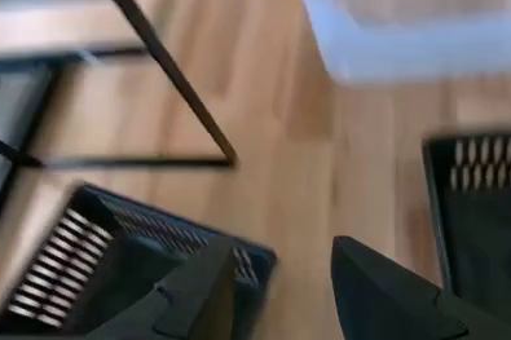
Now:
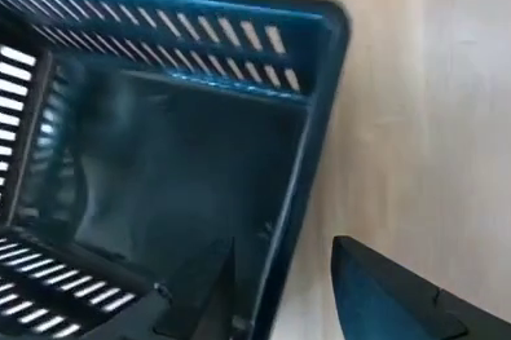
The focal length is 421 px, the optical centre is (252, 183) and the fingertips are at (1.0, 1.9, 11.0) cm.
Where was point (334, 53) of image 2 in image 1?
[268, 274]
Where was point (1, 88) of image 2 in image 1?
[89, 249]
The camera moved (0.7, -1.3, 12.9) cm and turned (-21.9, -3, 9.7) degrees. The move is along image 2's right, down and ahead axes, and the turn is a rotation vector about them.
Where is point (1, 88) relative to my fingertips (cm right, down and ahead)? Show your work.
Same point in image 1: (89, 249)
Lens distortion: small
Without the rotation = (89, 249) rotated by (21.9, 3, -9.7) degrees = (113, 112)
Parallax in x = 113 - 1 = 112 px
Pixels from centre = 113 - 252 = -139 px
Depth = (focal length * move right - pixels from centre * move ahead) / parallax = (421 * 0.7 - (-139) * 12.9) / 112 = (294.7 - (-1793.1)) / 112 = 2087.8 / 112 = 18.6 cm
Right of the camera = (x - centre x) * depth / focal length = (1 - 252) * 18.6 / 421 = -11.1 cm
Down from the camera = (y - centre y) * depth / focal length = (88 - 183) * 18.6 / 421 = -4.2 cm
From the fingertips = (right, down, depth) - fingertips = (-11.1, -4.2, 18.6) - (1.0, 1.9, 11.0) = (-12.1, -6.1, 7.6) cm
Between the fingers? no
